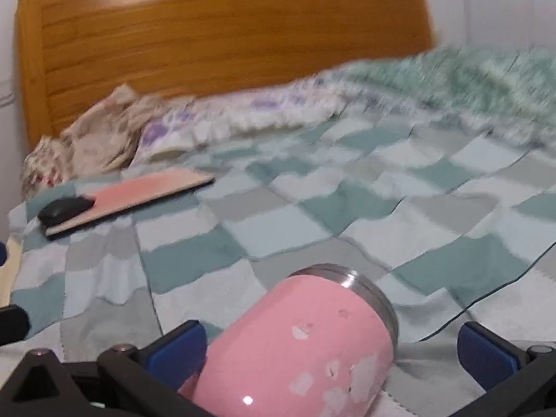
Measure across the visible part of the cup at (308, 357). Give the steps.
Actual span ≈ 7.8 cm
Edges: (242, 315), (375, 401)
Span in pixels = √((375 - 242)² + (401 - 315)²) = 158 px
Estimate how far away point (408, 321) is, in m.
0.266
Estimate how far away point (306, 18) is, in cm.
135.2
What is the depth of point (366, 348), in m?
0.179
